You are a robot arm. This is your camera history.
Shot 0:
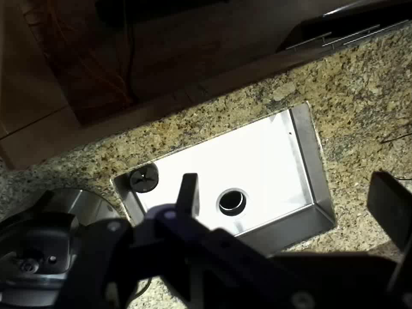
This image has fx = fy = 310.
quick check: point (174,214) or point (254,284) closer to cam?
Point (254,284)

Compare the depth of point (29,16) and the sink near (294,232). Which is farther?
Point (29,16)

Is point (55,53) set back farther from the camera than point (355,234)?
Yes

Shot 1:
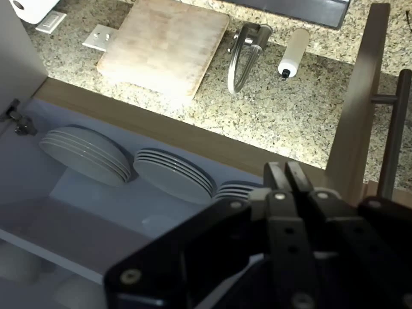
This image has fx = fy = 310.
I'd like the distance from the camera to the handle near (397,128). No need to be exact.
About 11 inches

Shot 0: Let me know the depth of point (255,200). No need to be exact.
About 40 inches

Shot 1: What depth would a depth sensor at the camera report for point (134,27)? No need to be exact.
About 47 inches

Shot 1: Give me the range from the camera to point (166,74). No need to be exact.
About 43 inches

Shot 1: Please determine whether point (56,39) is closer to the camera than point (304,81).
No

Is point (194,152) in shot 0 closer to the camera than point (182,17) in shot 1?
Yes

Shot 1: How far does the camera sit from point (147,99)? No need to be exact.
About 44 inches

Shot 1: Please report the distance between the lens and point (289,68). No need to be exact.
About 40 inches

